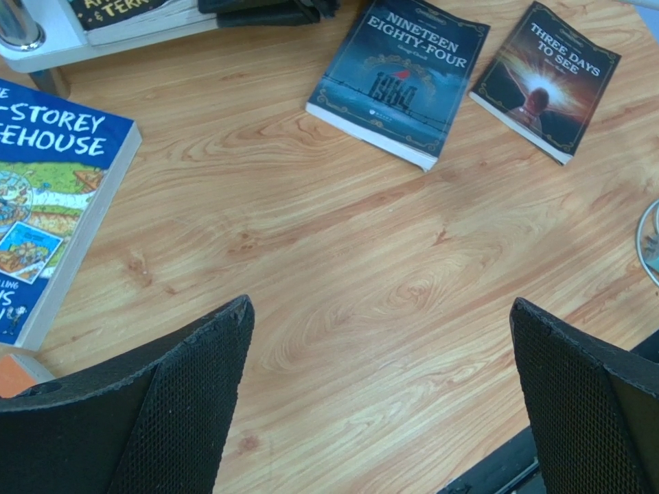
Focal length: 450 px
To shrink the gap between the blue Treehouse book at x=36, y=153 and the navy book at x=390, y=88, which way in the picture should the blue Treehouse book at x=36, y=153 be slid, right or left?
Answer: Right
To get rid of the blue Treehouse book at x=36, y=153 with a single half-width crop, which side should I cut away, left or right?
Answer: Left
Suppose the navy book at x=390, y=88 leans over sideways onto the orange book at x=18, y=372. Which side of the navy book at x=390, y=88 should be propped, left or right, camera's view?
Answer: Left
